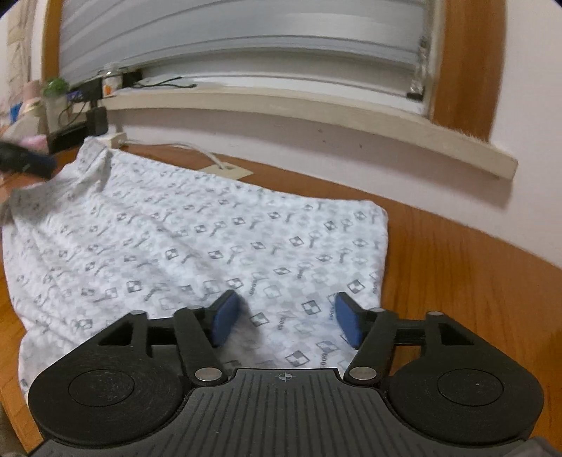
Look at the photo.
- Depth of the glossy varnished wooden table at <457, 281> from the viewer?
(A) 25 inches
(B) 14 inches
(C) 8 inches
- C
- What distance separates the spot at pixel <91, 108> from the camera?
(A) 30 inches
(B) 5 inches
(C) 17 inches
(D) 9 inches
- C
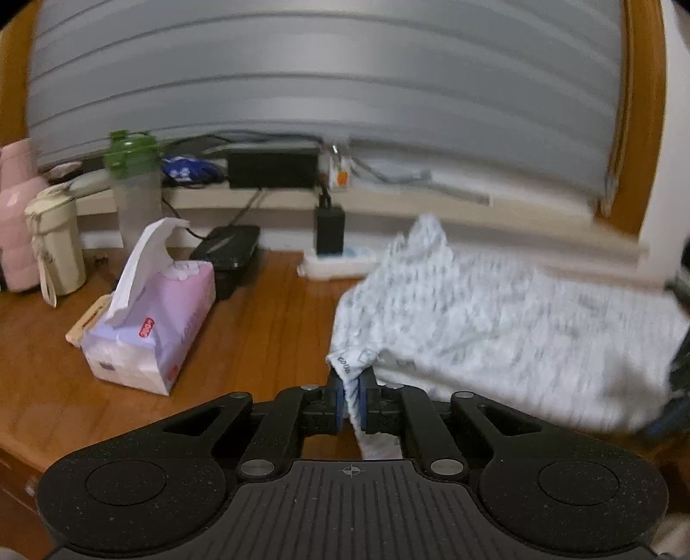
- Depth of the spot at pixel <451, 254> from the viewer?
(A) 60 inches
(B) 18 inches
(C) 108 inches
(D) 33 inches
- B
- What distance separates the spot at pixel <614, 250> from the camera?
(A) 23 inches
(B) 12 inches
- A
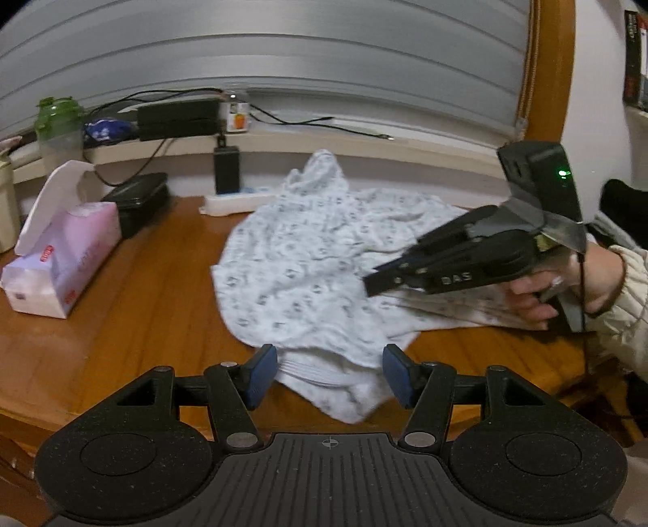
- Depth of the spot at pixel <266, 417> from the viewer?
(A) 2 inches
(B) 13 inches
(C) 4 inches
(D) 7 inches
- D
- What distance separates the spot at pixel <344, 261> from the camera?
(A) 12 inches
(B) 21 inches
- A
